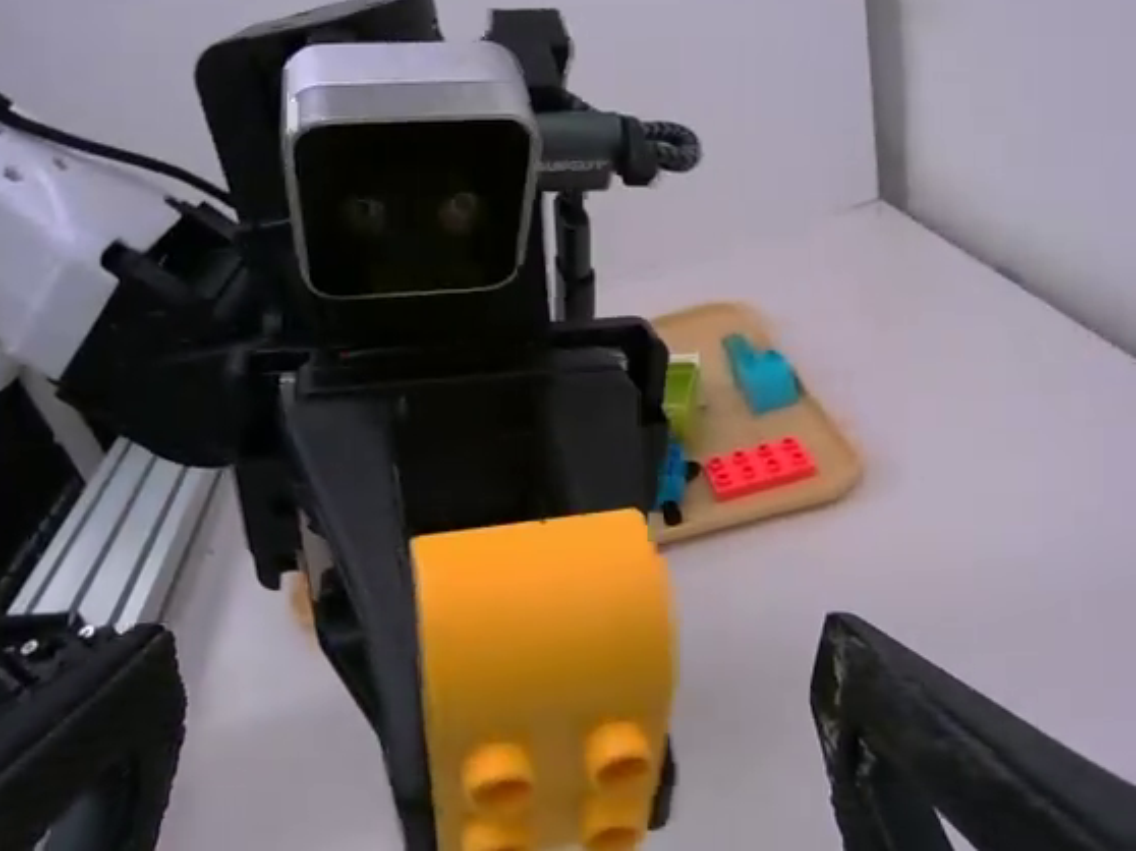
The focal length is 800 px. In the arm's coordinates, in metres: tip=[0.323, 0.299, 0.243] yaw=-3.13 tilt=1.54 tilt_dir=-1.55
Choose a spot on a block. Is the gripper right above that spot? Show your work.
Block: pixel (548, 658)
Going straight down, the gripper lands at: (492, 664)
Offset right in the picture ≈ 0.007 m
Offset up in the picture ≈ 0.001 m
Picture right, in the arm's axes = (cos(yaw), sin(yaw)) = (cos(-3.13), sin(-3.13)) = (-1.000, -0.012)
Picture up, in the arm's axes = (-sin(yaw), cos(yaw)) = (0.012, -1.000)
Move = offset right * picture right + offset up * picture up = 0.007 * (-1.000, -0.012) + 0.001 * (0.012, -1.000) = (-0.007, -0.001) m
New position = tip + move = (0.323, 0.299) + (-0.007, -0.001) = (0.316, 0.298) m
Distance to move = sqrt((-0.007)^2 + (-0.001)^2) = 0.007 m
Lined up (within 0.02 m)? 0.007 < 0.02, so yes
